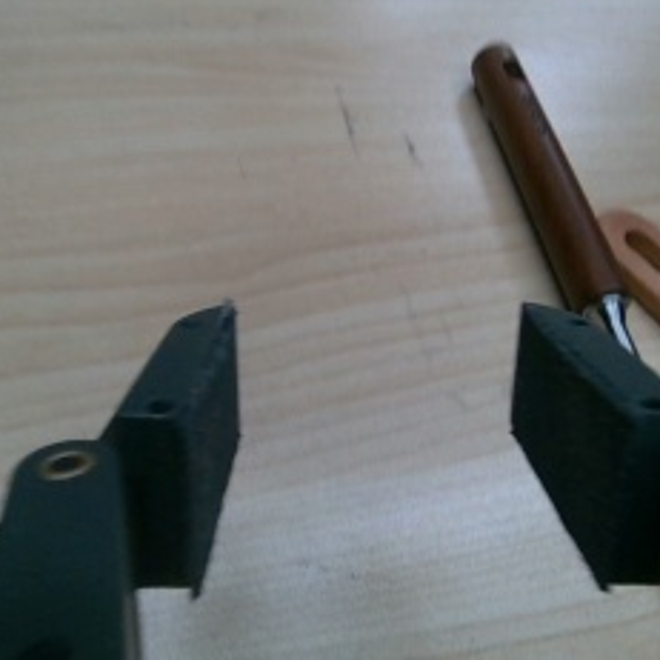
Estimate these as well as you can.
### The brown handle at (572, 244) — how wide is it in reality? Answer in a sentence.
I'd estimate 1.7 cm.

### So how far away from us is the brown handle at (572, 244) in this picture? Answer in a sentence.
It's about 19.1 cm away.

